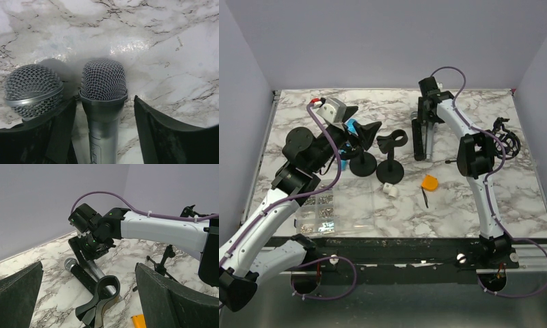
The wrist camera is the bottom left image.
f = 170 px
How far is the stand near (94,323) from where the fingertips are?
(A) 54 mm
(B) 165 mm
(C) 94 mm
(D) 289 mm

(B) 165 mm

